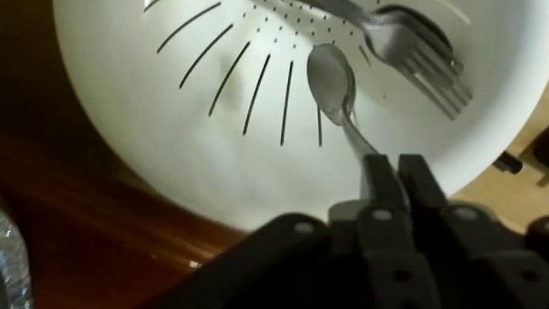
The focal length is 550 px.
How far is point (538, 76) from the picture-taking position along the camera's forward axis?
28.8 cm

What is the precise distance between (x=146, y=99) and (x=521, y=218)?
379mm

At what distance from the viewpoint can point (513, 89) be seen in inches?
11.69

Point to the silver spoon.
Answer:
(330, 81)

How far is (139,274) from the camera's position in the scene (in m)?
0.374

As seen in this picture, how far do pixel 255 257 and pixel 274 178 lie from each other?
10.50 inches

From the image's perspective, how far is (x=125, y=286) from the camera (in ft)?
1.249

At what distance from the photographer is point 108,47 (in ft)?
1.041

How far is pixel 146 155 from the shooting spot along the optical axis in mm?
336

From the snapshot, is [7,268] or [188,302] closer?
[188,302]

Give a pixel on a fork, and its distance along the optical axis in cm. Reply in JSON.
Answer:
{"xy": [406, 47], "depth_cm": 36.0}

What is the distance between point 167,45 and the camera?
37.0 centimetres

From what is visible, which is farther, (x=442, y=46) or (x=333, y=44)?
(x=333, y=44)

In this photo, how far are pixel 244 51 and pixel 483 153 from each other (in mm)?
195

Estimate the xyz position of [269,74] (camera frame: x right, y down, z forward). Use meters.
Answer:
(-0.004, -0.063, 0.429)

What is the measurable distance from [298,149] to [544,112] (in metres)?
0.230

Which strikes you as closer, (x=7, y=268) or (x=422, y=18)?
(x=7, y=268)

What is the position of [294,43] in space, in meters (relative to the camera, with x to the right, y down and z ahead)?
(0.016, -0.088, 0.430)

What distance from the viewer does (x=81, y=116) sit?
49.6cm
